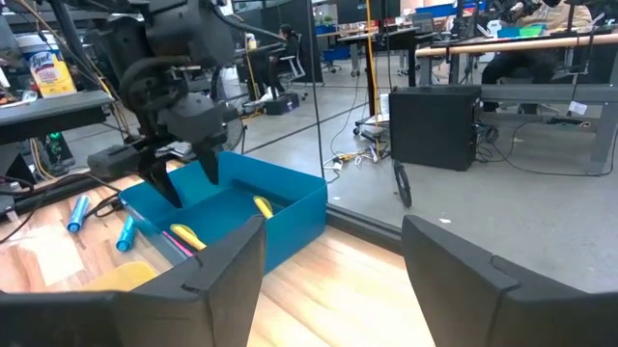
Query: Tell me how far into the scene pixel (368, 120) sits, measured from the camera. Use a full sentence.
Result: The distance between the lens and pixel (368, 120) is 3.217 m.
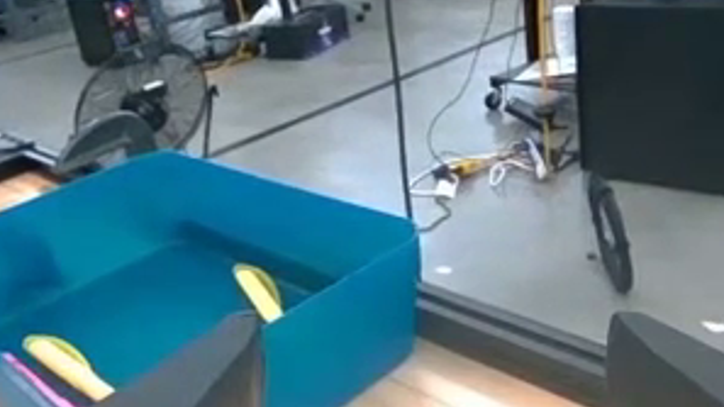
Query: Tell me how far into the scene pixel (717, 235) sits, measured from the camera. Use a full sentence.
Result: The distance between the lens and pixel (717, 235) is 2.200 m.
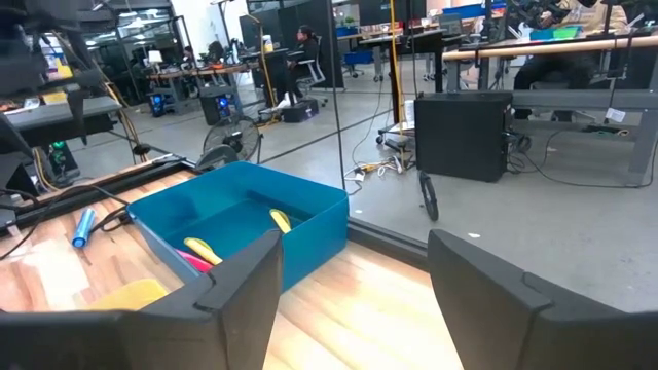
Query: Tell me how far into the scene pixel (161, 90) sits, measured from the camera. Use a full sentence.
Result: The distance between the lens and pixel (161, 90) is 5.625 m.
